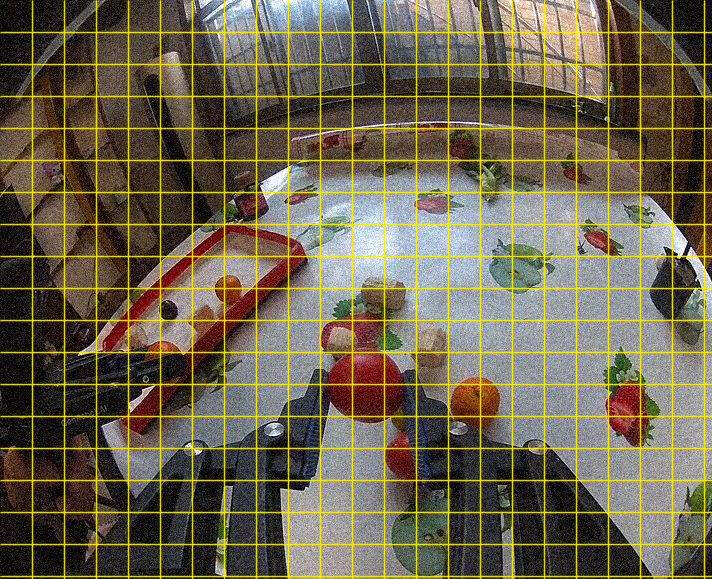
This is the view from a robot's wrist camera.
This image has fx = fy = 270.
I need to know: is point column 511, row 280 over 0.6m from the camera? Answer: No.
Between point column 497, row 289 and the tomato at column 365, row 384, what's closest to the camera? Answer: tomato at column 365, row 384
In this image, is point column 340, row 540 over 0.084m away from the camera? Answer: Yes.
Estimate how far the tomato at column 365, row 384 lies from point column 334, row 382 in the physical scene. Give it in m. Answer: 0.013
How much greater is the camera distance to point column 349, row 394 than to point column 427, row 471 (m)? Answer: 0.038
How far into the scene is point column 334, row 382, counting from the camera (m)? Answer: 0.104
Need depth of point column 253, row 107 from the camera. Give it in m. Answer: 1.588
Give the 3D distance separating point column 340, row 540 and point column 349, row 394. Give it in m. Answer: 0.124
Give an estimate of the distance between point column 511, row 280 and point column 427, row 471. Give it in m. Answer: 0.249
